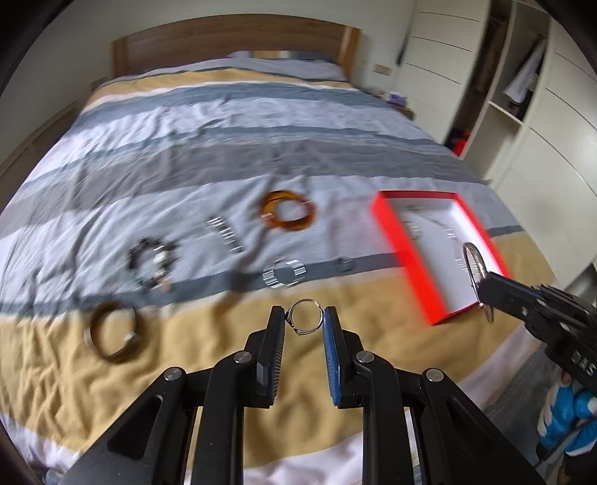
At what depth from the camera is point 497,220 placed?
42.8cm

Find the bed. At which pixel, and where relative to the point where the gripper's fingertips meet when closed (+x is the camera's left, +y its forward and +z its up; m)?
(187, 157), offset (0.229, 0.253, 0.226)

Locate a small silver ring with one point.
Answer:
(305, 322)

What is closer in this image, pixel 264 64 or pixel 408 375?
pixel 408 375

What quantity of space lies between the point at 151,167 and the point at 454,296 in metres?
0.567

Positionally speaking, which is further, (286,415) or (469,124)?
(469,124)

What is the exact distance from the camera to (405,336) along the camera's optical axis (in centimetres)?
23.4

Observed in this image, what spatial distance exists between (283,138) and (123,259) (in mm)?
421

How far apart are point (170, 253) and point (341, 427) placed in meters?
0.267

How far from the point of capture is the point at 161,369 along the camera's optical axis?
0.551 feet

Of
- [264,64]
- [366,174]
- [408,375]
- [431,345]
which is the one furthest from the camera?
[264,64]

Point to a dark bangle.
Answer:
(114,332)

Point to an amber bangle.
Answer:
(289,211)

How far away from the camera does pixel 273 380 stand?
2.81 inches

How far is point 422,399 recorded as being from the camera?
0.059 meters

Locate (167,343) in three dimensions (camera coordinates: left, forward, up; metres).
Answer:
(0.134, 0.186, -0.088)

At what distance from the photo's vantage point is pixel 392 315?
0.820 ft

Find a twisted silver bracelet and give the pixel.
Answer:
[284, 274]

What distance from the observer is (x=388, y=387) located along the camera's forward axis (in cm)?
6.1

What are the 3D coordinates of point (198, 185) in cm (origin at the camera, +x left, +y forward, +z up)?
(17.1, 33.6, 11.1)

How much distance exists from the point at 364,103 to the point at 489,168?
4.453 ft

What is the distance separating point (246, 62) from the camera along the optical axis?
1006mm

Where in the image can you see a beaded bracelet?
[151, 261]
